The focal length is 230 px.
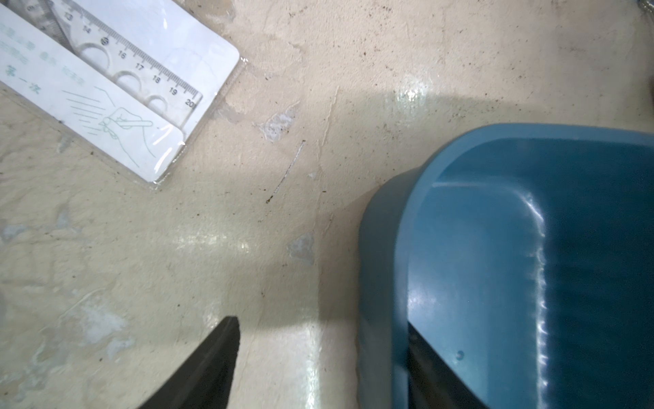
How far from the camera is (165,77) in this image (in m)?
0.12

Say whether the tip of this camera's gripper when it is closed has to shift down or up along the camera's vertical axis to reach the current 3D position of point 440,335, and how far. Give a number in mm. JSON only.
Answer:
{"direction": "down", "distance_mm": 30}

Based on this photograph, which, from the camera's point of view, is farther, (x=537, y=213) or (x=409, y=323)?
(x=537, y=213)

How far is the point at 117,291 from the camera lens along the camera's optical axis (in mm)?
117

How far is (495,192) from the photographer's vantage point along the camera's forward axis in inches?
6.04

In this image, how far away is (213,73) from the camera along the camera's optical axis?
0.12 metres

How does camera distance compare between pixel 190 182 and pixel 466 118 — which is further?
pixel 466 118

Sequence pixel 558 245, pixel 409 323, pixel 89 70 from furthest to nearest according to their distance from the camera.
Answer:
pixel 558 245 → pixel 89 70 → pixel 409 323

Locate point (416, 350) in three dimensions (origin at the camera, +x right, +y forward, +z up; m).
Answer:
(0.033, 0.077, -0.048)

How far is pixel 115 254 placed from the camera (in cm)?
11.7

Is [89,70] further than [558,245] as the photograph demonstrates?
No

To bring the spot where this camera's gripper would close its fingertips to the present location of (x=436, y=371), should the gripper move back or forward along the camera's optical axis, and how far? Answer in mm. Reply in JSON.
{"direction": "back", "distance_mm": 26}

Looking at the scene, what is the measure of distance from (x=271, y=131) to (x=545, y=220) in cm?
19.0

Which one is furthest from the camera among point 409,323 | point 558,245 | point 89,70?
point 558,245

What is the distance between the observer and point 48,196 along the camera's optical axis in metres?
0.11

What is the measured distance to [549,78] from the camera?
16.6 cm

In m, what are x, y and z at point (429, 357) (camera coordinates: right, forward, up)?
(0.036, 0.075, -0.048)

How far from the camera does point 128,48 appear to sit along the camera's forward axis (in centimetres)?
11.2

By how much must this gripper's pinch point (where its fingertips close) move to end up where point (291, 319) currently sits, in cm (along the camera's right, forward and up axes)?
(-1.7, 3.6, -1.4)

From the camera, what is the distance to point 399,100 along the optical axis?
14.5 cm

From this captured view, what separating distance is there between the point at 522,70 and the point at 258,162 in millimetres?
193

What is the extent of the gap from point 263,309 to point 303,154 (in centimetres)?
8.6

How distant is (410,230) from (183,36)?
0.14 metres

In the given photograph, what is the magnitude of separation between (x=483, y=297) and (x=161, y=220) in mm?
200

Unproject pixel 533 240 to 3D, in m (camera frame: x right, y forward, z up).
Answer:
(0.148, 0.158, -0.027)

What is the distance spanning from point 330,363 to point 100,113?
17.3cm

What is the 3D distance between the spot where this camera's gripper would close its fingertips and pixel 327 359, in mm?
55
